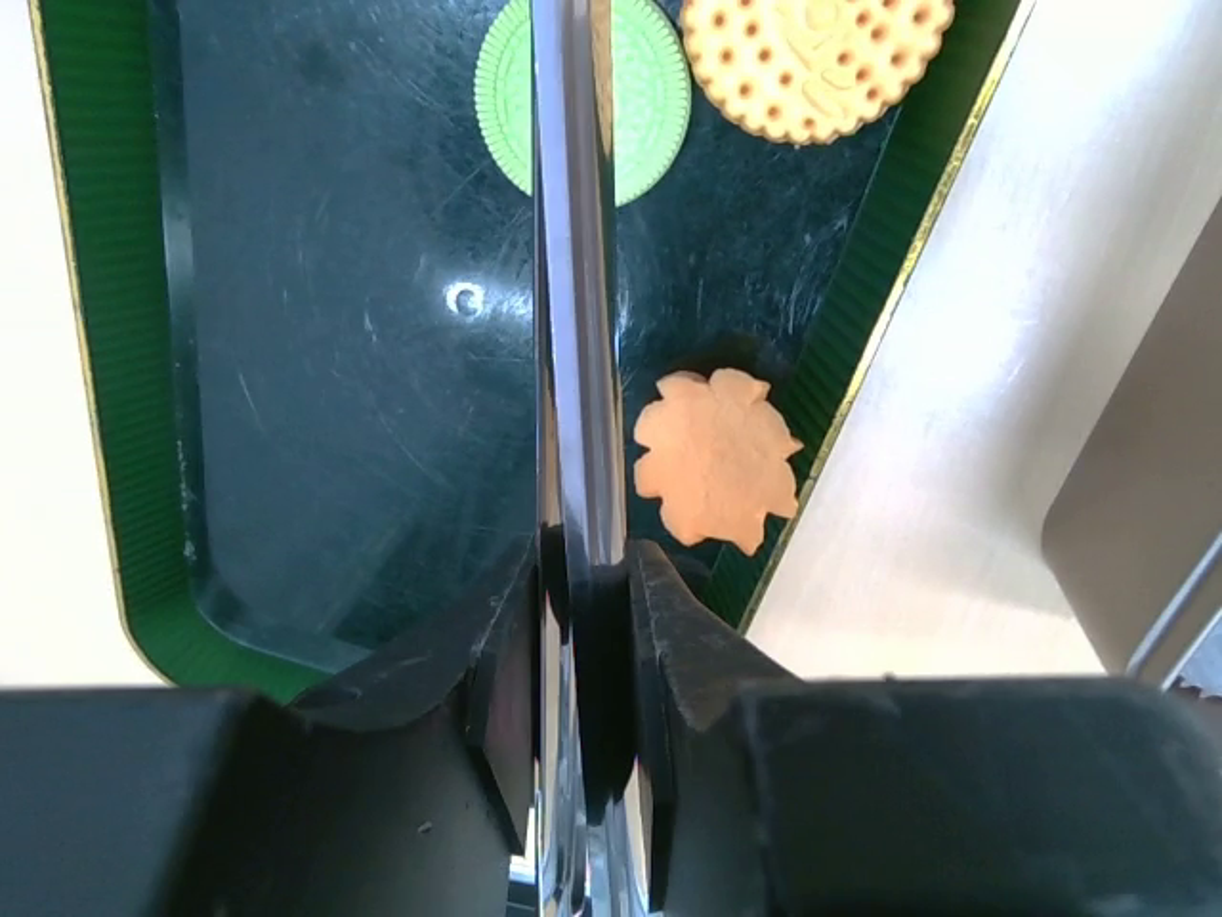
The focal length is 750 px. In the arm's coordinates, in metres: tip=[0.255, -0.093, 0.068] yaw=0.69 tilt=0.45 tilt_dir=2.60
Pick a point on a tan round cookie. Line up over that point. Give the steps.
Tan round cookie: at (799, 71)
Where the gripper would land: (587, 550)
Gap right in the image: about 0.035 m
Gap up in the image: about 0.085 m
Image right, in the arm's axes = (cos(yaw), sin(yaw)) = (cos(0.69), sin(0.69)) = (0.771, 0.637)
Image up, in the arm's axes = (-sin(yaw), cos(yaw)) = (-0.637, 0.771)
Move = gap right * image right + gap up * image up = 0.035 * (0.771, 0.637) + 0.085 * (-0.637, 0.771) = (-0.027, 0.088) m
New position = tip + move = (0.255, -0.093) + (-0.027, 0.088) = (0.228, -0.005) m
Distance to move = sqrt((-0.027)^2 + 0.088^2) = 0.092 m
Lined up already (within 0.02 m)? 0.092 >= 0.02, so no
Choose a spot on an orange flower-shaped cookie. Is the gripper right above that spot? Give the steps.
Orange flower-shaped cookie: at (718, 444)
Where the gripper would land: (587, 550)
Gap right in the image: about 0.025 m
Gap up in the image: about 0.009 m
Image right, in the arm's axes = (cos(yaw), sin(yaw)) = (cos(0.69), sin(0.69)) = (0.771, 0.637)
Image up, in the arm's axes = (-sin(yaw), cos(yaw)) = (-0.637, 0.771)
Move = gap right * image right + gap up * image up = 0.025 * (0.771, 0.637) + 0.009 * (-0.637, 0.771) = (0.014, 0.023) m
New position = tip + move = (0.255, -0.093) + (0.014, 0.023) = (0.269, -0.070) m
Distance to move = sqrt(0.014^2 + 0.023^2) = 0.027 m
Lined up (within 0.02 m)? 0.027 >= 0.02, so no
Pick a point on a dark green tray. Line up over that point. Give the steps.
Dark green tray: at (96, 42)
Where the gripper would land: (587, 550)
Gap right in the image: about -0.112 m
Gap up in the image: about 0.092 m
Image right, in the arm's axes = (cos(yaw), sin(yaw)) = (cos(0.69), sin(0.69)) = (0.771, 0.637)
Image up, in the arm's axes = (-sin(yaw), cos(yaw)) = (-0.637, 0.771)
Move = gap right * image right + gap up * image up = -0.112 * (0.771, 0.637) + 0.092 * (-0.637, 0.771) = (-0.145, 0.000) m
New position = tip + move = (0.255, -0.093) + (-0.145, 0.000) = (0.110, -0.093) m
Distance to move = sqrt((-0.145)^2 + 0.000^2) = 0.145 m
Lined up already (within 0.02 m)? 0.145 >= 0.02, so no
